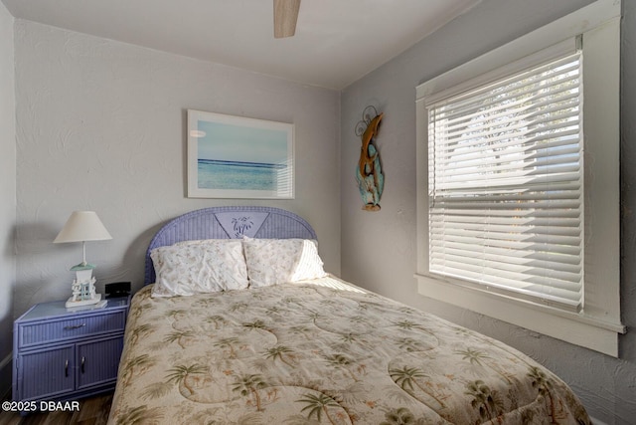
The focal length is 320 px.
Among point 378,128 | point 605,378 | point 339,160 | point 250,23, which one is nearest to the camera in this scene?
point 605,378

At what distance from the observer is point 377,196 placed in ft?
9.32

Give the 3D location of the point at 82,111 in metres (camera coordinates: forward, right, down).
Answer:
(2.36, -1.75, -0.75)

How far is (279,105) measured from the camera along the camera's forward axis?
3104mm

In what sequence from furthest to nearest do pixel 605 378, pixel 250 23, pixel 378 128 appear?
1. pixel 378 128
2. pixel 250 23
3. pixel 605 378

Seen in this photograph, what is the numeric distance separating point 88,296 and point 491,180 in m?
2.75

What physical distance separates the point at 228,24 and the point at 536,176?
218 centimetres

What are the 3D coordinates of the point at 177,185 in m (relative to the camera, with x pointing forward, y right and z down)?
(2.67, -1.19, -0.23)

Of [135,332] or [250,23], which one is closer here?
[135,332]

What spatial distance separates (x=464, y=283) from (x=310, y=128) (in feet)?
6.79

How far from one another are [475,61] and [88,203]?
2876 millimetres

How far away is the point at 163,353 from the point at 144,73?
2.27 meters

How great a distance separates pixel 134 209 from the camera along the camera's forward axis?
2518 mm

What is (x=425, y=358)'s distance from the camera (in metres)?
1.20

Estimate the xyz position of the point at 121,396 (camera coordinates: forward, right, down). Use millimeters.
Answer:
(1005, -625, 585)

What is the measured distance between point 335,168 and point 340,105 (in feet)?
2.28

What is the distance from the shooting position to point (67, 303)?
211 centimetres

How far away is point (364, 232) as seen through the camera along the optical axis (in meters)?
3.06

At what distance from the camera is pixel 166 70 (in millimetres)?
2623

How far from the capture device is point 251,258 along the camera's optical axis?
248 cm

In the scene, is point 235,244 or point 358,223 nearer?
point 235,244

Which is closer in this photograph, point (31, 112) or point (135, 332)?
point (135, 332)

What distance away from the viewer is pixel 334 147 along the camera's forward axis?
3395mm
